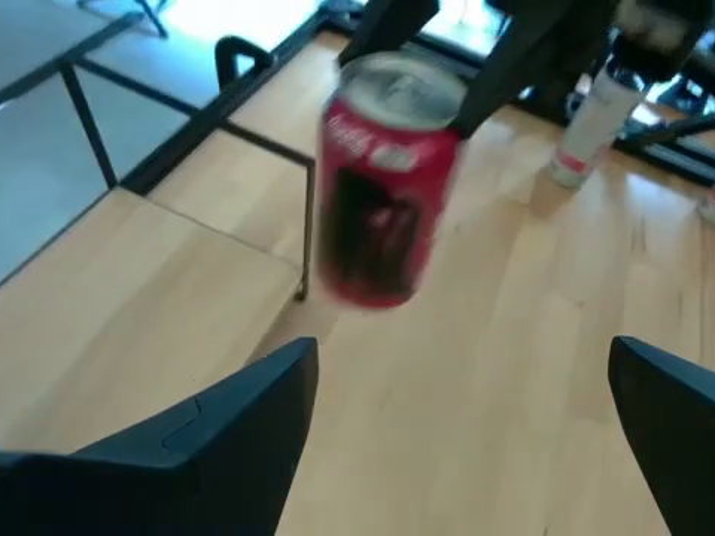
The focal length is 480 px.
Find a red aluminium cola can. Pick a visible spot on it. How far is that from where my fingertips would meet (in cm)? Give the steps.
Where the fingertips would meet: pixel (458, 357), depth: about 11.0 cm
Red aluminium cola can: pixel (388, 155), depth: about 19.5 cm
Forward = object depth - fingertip depth = 19.5 - 11.0 = 8.5 cm
Right of the fingertips: about -2.1 cm
Down from the fingertips: about -6.6 cm
Straight-line distance = sqrt(forward^2 + right^2 + down^2) = sqrt(8.5^2 + (-2.1)^2 + (-6.6)^2) = 11.0 cm
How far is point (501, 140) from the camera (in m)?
0.68
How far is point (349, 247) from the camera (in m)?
0.23
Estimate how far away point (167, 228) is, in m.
0.43
